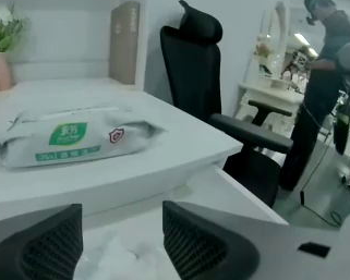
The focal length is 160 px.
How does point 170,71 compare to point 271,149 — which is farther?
point 170,71

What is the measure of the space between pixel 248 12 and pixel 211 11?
1.429ft

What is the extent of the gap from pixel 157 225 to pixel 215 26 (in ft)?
3.04

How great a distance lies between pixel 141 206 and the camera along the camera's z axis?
0.27m

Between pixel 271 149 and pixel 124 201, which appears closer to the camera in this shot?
pixel 124 201

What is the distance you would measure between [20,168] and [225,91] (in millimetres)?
1301

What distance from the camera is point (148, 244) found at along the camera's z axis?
214mm

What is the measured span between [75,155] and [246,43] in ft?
4.63

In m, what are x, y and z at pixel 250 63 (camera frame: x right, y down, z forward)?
(0.621, -0.584, 1.244)

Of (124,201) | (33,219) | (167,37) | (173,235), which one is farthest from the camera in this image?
(167,37)

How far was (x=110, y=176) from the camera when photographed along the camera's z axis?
0.15 metres

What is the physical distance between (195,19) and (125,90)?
1.653ft

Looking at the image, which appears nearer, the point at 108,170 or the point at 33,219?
the point at 33,219

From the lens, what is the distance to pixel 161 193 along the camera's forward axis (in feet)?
1.03

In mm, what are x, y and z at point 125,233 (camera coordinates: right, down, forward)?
(-66, 141, 220)

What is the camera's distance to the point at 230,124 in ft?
1.50

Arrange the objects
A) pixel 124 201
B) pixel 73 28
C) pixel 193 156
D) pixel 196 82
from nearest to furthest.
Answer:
pixel 193 156, pixel 124 201, pixel 73 28, pixel 196 82

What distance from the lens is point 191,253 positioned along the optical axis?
77 millimetres

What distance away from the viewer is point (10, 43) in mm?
281

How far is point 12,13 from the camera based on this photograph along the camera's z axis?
23.1cm

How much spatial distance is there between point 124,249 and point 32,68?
64.2 cm

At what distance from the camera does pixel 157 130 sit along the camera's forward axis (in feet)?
0.67

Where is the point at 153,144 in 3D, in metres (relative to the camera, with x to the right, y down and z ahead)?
(-0.029, 0.006, 0.226)
